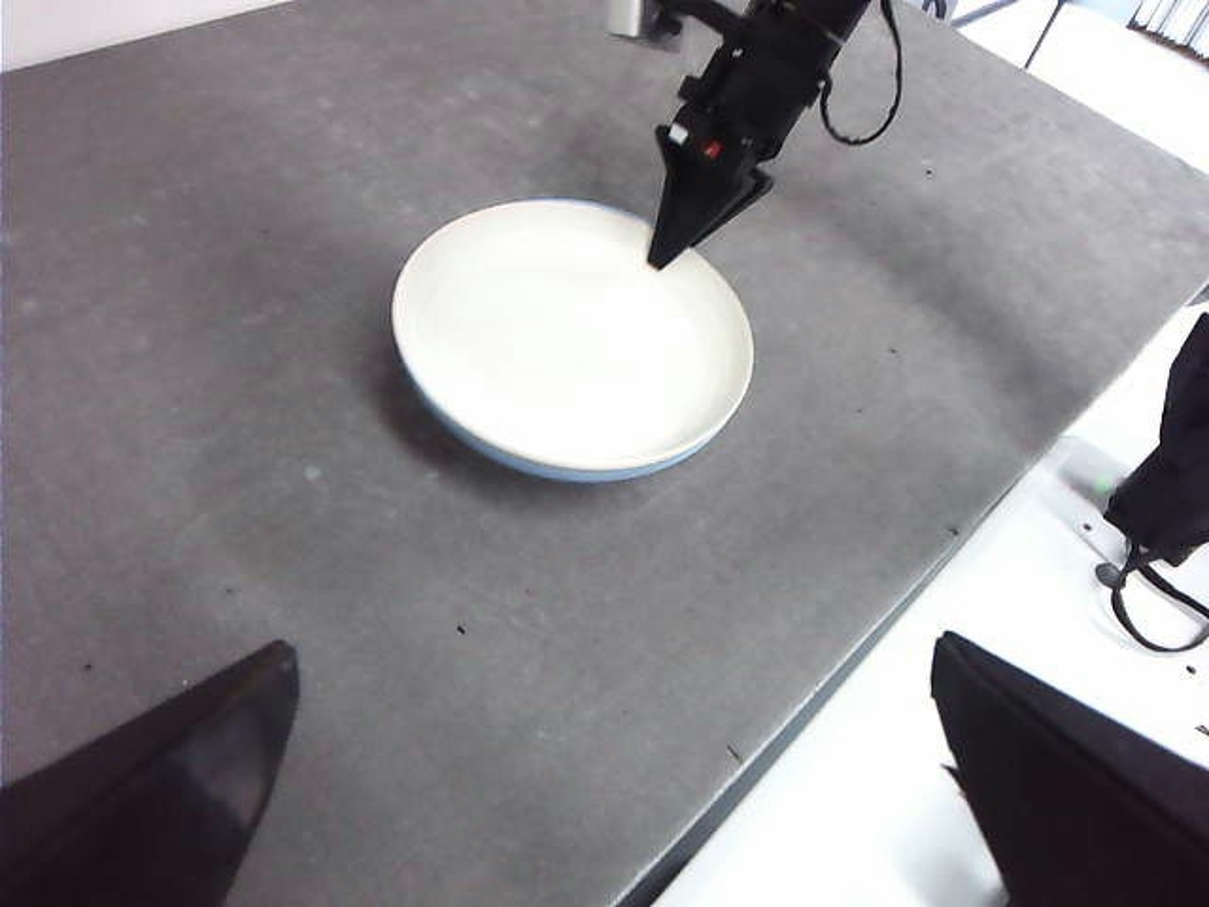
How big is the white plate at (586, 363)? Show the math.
Real span ≈ 21.3 cm
Opposite edges: (418, 251), (718, 429)
Span in the image = √((718 − 418)² + (429 − 251)²) = 349 px
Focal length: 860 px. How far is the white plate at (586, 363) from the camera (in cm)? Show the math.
Depth = focal length × real span ÷ span in the image = 860 × 21.3 ÷ 349 = 52.5 cm
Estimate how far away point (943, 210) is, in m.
0.777
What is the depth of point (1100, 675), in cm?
50.3
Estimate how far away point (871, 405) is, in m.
0.616
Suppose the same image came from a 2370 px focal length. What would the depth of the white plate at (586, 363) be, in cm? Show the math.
Depth = focal length × real span ÷ span in the image = 2370 × 21.3 ÷ 349 = 144.6 cm
